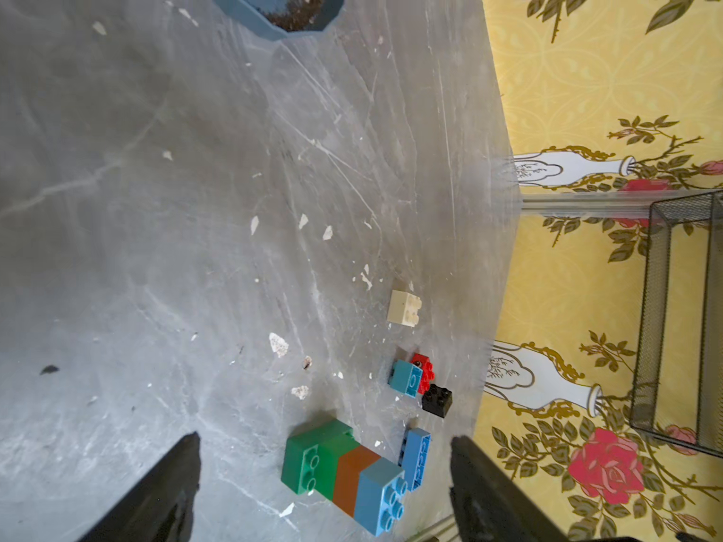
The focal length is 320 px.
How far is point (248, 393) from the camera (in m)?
0.209
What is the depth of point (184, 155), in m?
0.161
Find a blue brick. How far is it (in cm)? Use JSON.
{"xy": [382, 485], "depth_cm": 21.1}
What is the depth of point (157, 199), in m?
0.154
